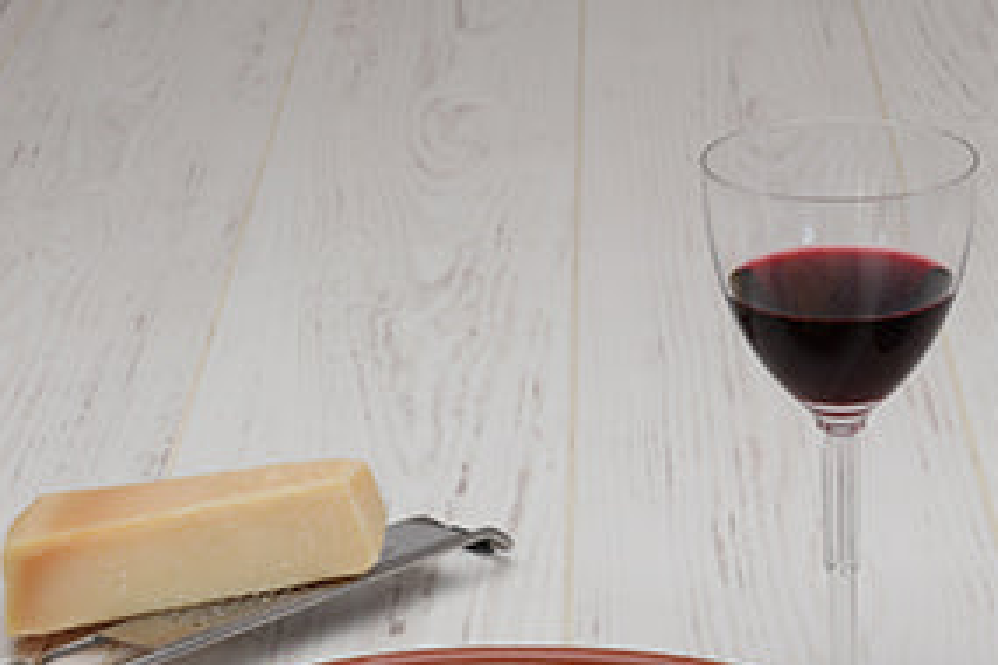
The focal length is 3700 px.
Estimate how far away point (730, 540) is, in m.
1.28
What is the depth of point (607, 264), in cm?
156.2
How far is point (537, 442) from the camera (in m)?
1.37
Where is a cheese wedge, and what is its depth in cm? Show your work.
Location: (187, 540)
Opposite edges: (1, 572), (383, 505)
Span in pixels = √((383 - 1)² + (572 - 505)²) = 388 px
Actual span ≈ 12.4 cm
Depth = focal length · actual span / span in pixels = 3700 · 12.4 / 388 = 118.2 cm
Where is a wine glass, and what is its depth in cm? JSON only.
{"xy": [842, 288], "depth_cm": 107.0}
